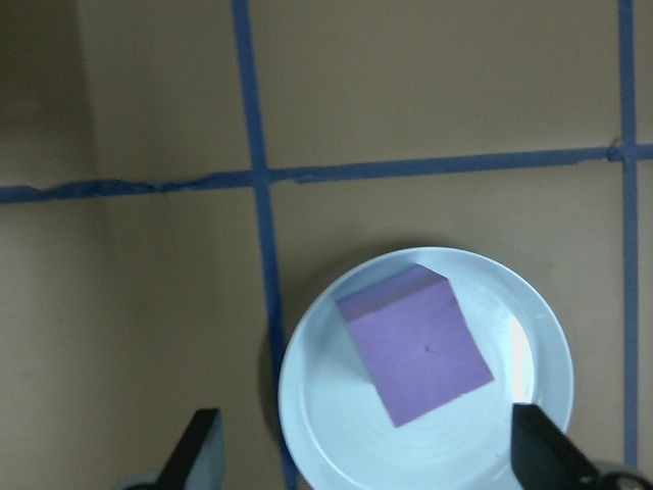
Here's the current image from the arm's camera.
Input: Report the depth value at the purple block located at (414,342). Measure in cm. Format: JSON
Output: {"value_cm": 26.4}
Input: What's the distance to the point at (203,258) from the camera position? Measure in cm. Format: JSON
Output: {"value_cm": 29.3}
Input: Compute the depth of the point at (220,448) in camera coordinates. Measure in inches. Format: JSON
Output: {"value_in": 5.7}
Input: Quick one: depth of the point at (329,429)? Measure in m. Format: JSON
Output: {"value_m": 0.309}
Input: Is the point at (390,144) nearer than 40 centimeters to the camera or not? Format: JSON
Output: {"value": true}
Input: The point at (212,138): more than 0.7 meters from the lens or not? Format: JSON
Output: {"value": false}
